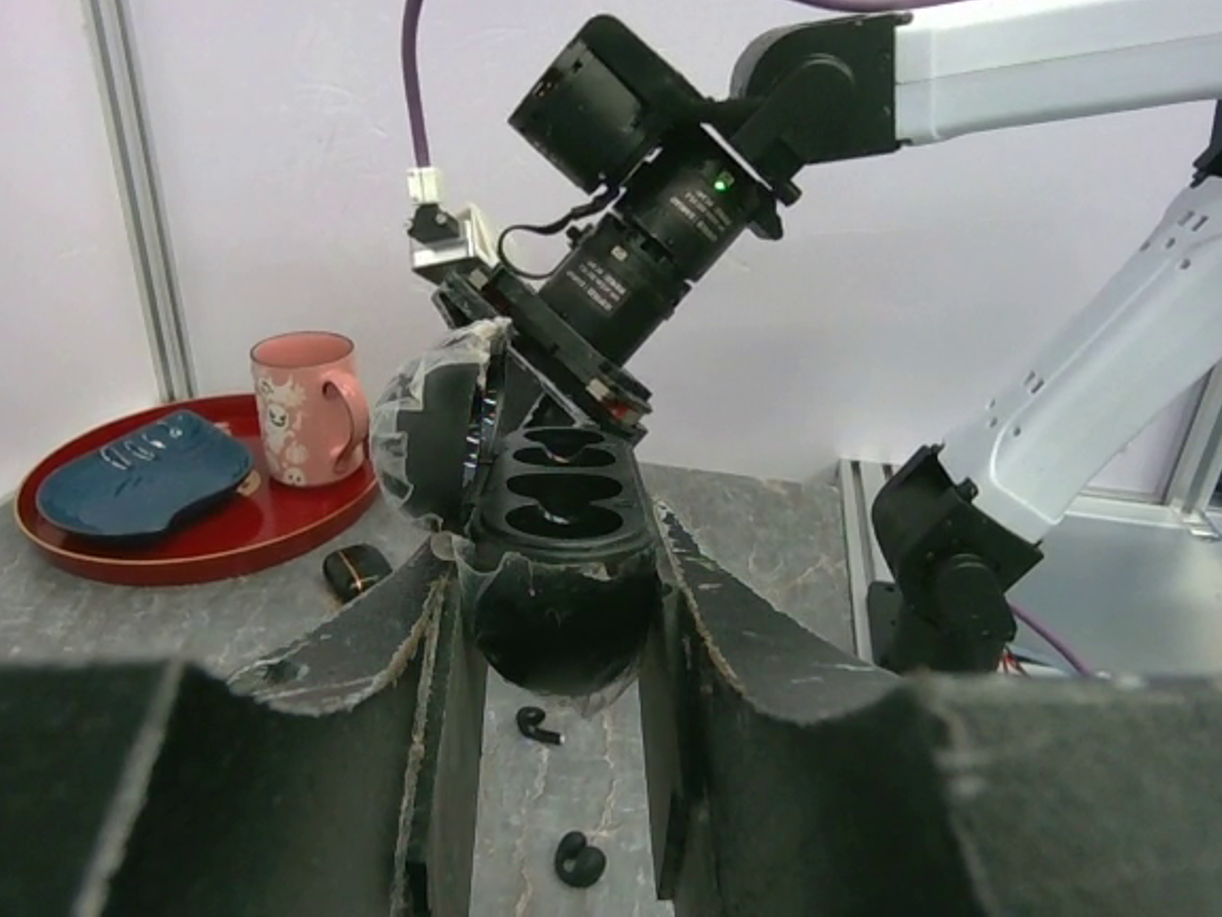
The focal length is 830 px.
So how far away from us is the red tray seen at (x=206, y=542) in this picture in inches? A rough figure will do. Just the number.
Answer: 26
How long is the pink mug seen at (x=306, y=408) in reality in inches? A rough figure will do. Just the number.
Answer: 5
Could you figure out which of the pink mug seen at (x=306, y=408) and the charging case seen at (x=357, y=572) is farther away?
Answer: pink mug
